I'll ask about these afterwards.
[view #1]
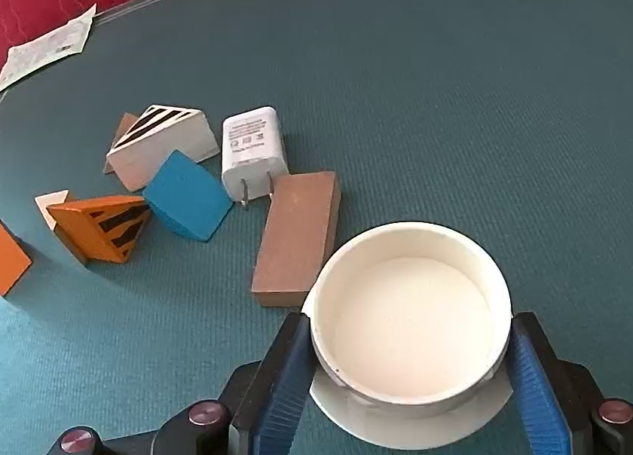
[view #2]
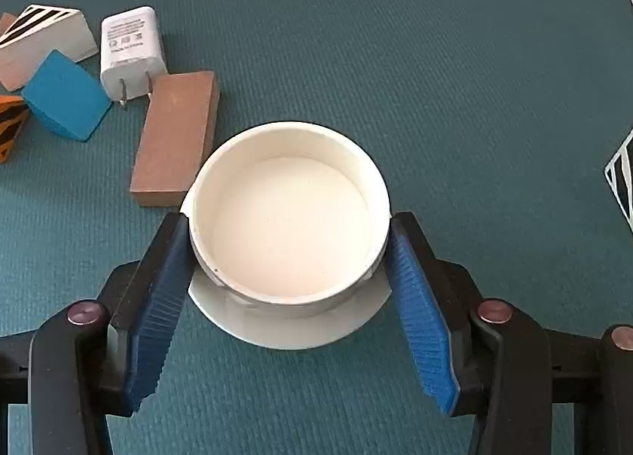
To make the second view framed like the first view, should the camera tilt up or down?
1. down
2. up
2.

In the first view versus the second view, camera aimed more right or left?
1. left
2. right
1.

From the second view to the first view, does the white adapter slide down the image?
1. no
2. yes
2.

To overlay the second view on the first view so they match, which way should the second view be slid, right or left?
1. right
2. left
1.

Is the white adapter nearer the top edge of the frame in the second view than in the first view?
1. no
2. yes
2.

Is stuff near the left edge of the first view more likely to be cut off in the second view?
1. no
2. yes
2.

